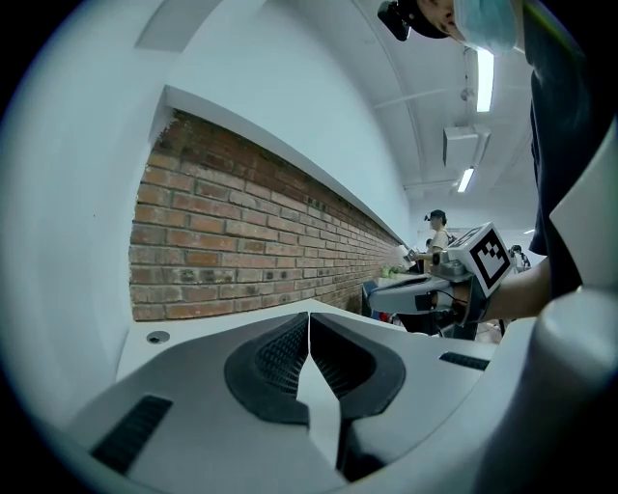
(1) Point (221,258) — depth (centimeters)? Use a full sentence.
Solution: Point (221,258) has a depth from the camera of 47.7 centimeters.
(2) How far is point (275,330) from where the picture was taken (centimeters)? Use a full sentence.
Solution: Looking through the camera, point (275,330) is about 7.8 centimeters away.
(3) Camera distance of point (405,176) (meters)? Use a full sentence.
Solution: In camera coordinates, point (405,176) has a depth of 3.317 meters.
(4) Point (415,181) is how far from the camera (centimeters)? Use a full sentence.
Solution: The z-distance from the camera to point (415,181) is 325.8 centimeters.
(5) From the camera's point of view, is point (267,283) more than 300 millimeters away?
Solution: yes
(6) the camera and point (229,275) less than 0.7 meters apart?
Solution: yes
